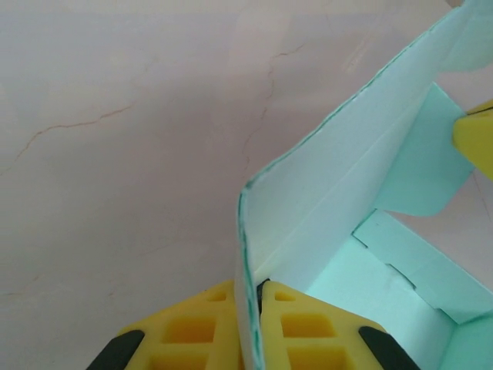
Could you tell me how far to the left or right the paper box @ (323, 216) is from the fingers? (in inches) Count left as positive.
-1.2
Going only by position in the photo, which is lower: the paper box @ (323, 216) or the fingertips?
the fingertips
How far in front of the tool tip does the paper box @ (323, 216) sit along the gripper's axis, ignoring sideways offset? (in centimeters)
4.2
